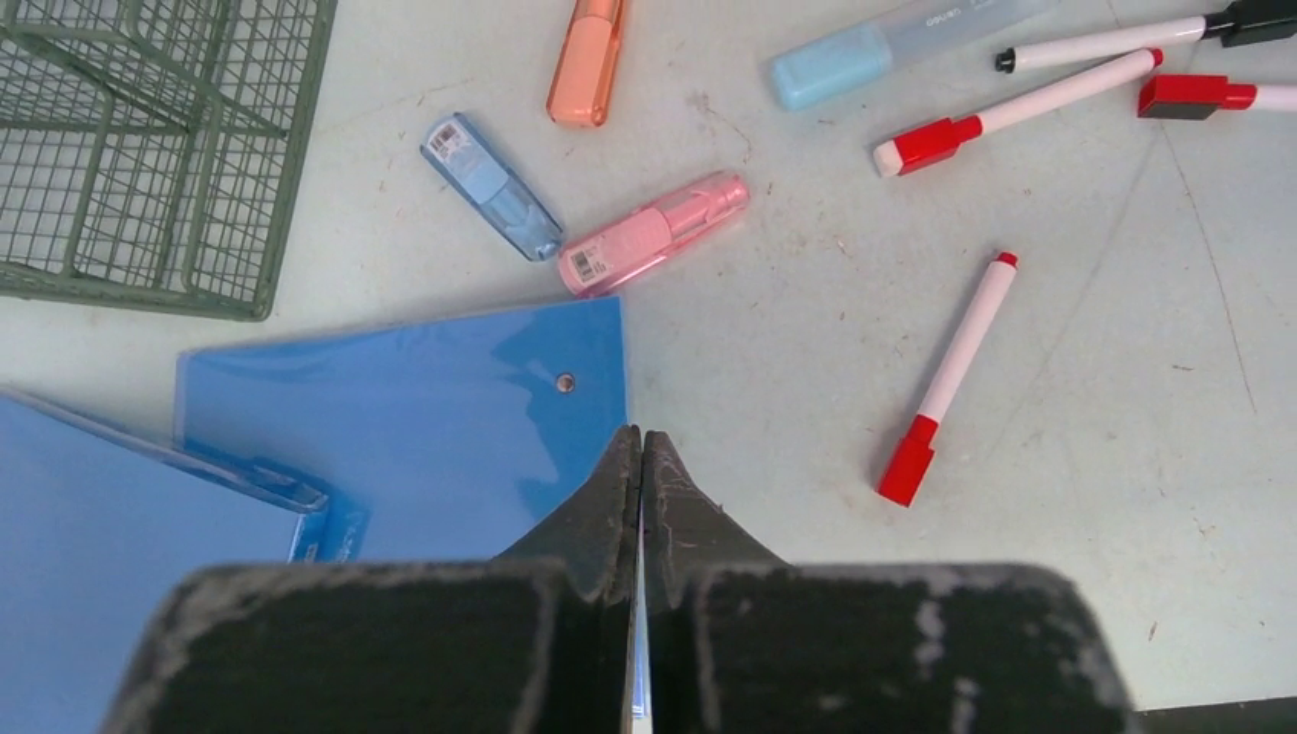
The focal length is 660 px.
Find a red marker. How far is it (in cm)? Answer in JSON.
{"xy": [912, 457], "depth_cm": 24.2}
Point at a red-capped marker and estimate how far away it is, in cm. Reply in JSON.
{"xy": [930, 144], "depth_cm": 25.8}
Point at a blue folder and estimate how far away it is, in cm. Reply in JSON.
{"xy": [123, 516], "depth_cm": 29.3}
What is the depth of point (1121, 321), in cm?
24.6
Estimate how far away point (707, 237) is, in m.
0.282
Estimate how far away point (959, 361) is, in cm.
24.8
